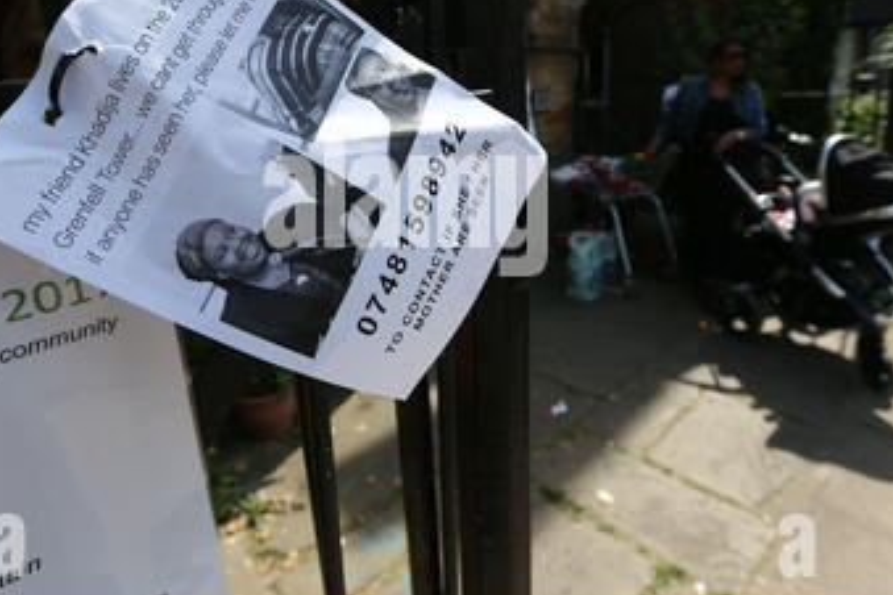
the depth at the woman pushing stroller at (702, 146)?
Roughly 397.3 cm.

Depth reading at point (396, 354)?
Roughly 115.8 cm.

If you stretched a string from point (177, 56) straight to the baby stroller at (828, 246), how long would it be?
Roughly 313.5 cm.

Estimate the camera's range to the baby stroller at (828, 246).
Roughly 317.2 cm.

Is point (177, 56) at less than 200 cm from the camera? (Y/N)
Y.

depth from camera for point (38, 433)
Roughly 112.3 cm.

How far back from the lens is point (146, 80)?
Roughly 103.7 cm.

